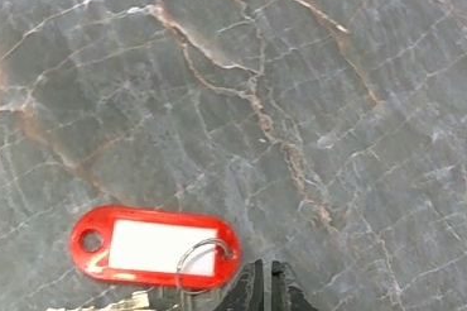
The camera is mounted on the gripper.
width of the red-tagged key in scene - 2.1 cm
the red-tagged key depth value - 15.7 cm
the red-tagged key real-world length - 5.0 cm
